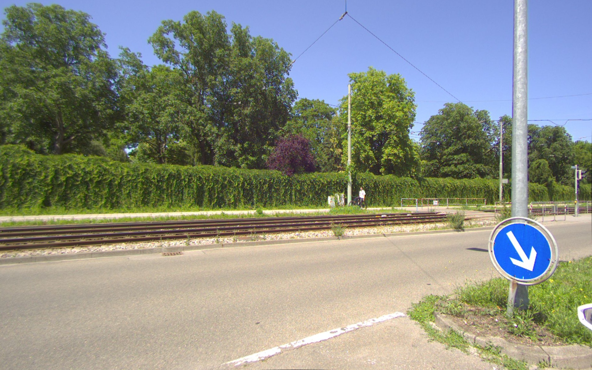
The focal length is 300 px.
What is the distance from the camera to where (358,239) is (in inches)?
379

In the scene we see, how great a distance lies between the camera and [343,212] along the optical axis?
2014cm

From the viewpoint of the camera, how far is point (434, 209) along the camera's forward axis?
2492cm

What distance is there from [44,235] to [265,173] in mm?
14984

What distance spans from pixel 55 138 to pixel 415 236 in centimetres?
2735

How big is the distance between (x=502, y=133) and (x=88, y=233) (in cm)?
4558

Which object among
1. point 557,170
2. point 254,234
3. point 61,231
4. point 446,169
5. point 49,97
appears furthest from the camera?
point 557,170

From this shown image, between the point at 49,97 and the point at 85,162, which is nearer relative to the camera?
the point at 85,162

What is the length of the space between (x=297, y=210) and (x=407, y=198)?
1647cm

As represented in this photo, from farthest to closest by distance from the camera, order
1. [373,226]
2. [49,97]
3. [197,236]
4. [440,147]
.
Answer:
[440,147] → [49,97] → [373,226] → [197,236]

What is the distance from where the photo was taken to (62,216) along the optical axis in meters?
13.9

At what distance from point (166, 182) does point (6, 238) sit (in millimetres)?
10768

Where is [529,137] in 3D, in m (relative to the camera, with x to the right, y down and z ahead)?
(44.68, -9.17, 58.56)

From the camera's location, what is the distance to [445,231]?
455 inches

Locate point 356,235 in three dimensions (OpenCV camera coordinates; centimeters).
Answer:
(197, 156, 1026)

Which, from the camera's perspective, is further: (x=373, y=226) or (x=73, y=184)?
(x=73, y=184)

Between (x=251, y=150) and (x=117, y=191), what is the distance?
17404 mm

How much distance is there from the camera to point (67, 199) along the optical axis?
1669 centimetres

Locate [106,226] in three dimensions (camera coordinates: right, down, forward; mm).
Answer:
(-7110, 1411, 11283)

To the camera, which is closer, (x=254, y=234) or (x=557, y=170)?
(x=254, y=234)

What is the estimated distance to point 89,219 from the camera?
13312mm

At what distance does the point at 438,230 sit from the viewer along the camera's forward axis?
461 inches

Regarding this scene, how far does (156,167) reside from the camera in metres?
19.0
